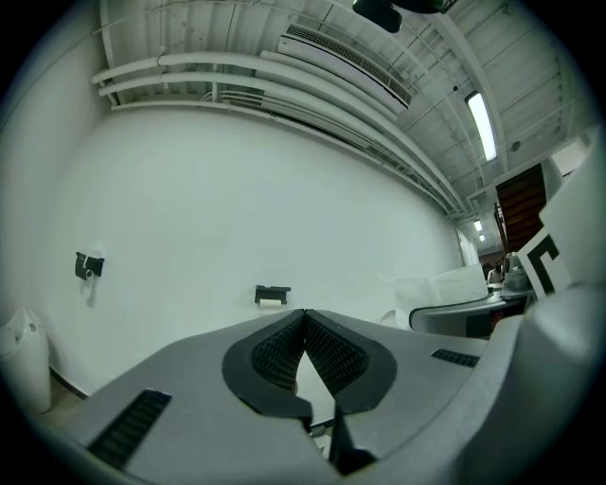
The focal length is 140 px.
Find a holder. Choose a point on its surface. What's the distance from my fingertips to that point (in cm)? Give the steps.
Where the fingertips would meet: pixel (313, 307), depth ≈ 11.0 cm
Holder: pixel (272, 296), depth ≈ 76.2 cm
Forward = object depth - fingertip depth = 76.2 - 11.0 = 65.2 cm
Right of the fingertips ≈ -18.3 cm
Down from the fingertips ≈ 25.4 cm
Total distance = √(forward² + right² + down²) = √(65.2² + (-18.3)² + 25.4²) = 72.3 cm
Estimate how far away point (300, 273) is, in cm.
88.1
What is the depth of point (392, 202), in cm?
154.3
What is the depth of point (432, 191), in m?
1.98
